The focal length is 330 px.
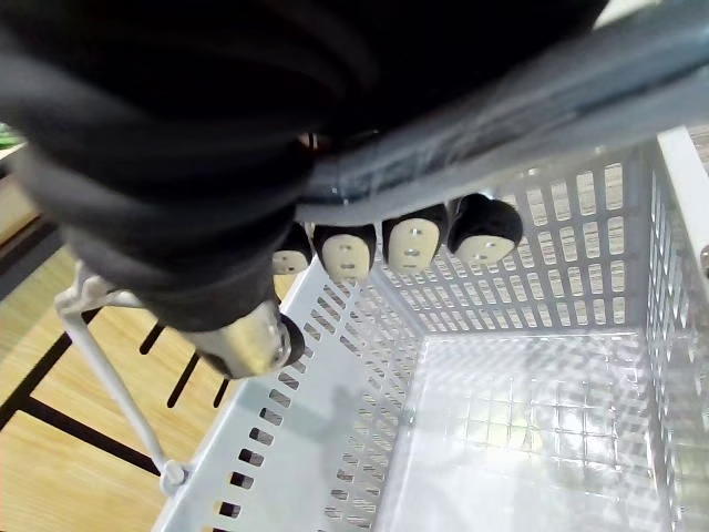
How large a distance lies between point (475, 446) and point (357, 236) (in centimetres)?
29.4

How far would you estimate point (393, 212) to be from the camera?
0.230ft

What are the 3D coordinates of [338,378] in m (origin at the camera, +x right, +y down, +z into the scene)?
(-0.006, 0.086, 0.290)

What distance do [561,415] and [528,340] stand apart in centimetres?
7.2

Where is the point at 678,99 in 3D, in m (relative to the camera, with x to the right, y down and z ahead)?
(0.043, -0.023, 0.042)

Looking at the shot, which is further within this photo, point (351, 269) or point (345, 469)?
point (345, 469)

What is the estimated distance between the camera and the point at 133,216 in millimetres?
51

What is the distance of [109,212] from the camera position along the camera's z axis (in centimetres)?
5.0

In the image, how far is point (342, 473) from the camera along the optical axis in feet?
0.922

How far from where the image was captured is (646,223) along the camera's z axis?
0.197m

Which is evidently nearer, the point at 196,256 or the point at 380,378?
the point at 196,256

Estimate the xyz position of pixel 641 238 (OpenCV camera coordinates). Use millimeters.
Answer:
(186, -25, 209)

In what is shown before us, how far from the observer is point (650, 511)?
0.737ft

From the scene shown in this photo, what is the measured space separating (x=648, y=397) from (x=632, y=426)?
0.085 feet

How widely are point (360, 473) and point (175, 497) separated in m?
0.164

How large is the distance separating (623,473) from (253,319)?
0.313 metres

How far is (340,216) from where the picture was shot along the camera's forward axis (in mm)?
75

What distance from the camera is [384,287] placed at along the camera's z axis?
0.340 meters

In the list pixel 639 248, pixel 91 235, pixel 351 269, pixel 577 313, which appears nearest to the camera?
pixel 91 235

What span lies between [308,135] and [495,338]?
0.346m

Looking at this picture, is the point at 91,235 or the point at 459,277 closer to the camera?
the point at 91,235

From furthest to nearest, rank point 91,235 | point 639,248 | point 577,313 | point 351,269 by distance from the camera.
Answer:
1. point 577,313
2. point 639,248
3. point 351,269
4. point 91,235

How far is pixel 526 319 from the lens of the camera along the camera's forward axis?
12.78 inches
